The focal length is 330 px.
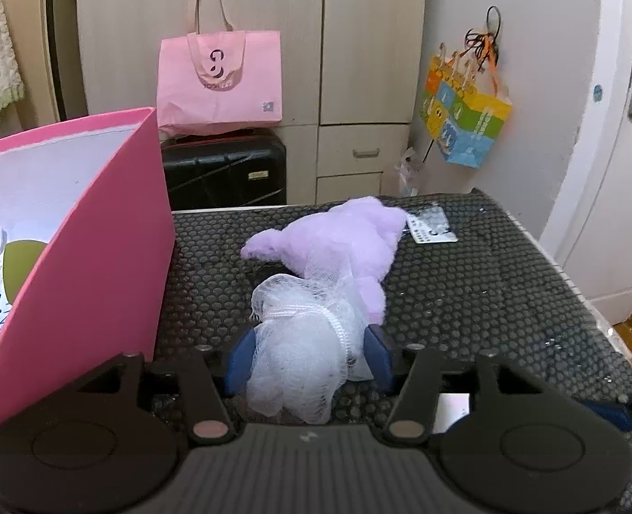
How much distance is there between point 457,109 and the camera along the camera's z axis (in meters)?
0.678

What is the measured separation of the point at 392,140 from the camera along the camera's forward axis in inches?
43.77

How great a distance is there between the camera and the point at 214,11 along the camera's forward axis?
0.685m

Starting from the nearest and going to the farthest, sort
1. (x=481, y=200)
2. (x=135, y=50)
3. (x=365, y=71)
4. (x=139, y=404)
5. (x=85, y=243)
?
(x=139, y=404) → (x=85, y=243) → (x=481, y=200) → (x=135, y=50) → (x=365, y=71)

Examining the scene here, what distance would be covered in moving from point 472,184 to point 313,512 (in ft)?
3.062

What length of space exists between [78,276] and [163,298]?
0.122 m

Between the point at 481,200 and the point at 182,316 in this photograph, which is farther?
the point at 481,200

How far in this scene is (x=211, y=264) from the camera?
241 millimetres

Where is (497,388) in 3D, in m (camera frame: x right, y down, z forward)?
(0.046, 0.033, 0.071)

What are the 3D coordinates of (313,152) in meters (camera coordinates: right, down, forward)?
(-0.008, -0.342, 1.054)

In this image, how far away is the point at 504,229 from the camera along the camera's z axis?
11.44 inches

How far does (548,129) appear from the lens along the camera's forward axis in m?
0.536

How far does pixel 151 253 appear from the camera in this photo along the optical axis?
190 millimetres

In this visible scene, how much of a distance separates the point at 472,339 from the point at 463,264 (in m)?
0.073

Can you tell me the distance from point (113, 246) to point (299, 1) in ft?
3.056

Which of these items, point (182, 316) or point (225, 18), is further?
point (225, 18)

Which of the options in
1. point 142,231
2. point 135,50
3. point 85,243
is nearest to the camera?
point 85,243

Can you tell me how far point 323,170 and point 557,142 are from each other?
0.756m

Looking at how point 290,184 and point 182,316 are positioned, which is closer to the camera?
point 182,316

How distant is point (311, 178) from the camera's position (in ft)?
3.665

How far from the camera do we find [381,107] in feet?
3.348

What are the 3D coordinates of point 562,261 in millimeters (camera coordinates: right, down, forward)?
(616, 12, 668)

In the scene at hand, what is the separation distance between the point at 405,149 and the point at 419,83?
0.257 meters
